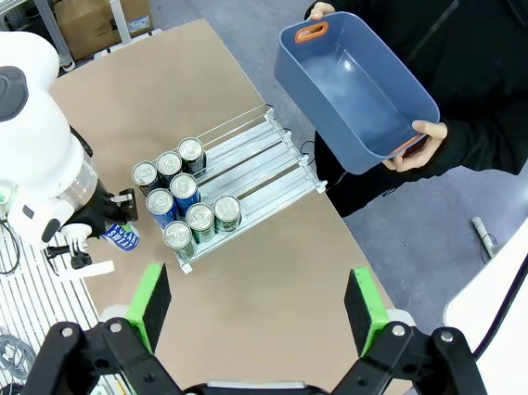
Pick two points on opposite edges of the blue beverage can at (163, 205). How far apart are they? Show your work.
Real span: about 4.7 cm
Edge pixels: (152, 213), (173, 199)
Span in pixels = sqrt((173 - 152)^2 + (213 - 199)^2) = 25 px
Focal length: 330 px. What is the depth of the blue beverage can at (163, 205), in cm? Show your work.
Depth = focal length * real span / span in pixels = 330 * 4.7 / 25 = 62.0 cm
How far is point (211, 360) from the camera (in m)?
0.633
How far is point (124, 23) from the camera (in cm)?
173.3
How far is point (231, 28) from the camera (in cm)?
210.1
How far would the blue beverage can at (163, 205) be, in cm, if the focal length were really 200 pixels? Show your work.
Depth = focal length * real span / span in pixels = 200 * 4.7 / 25 = 37.6 cm
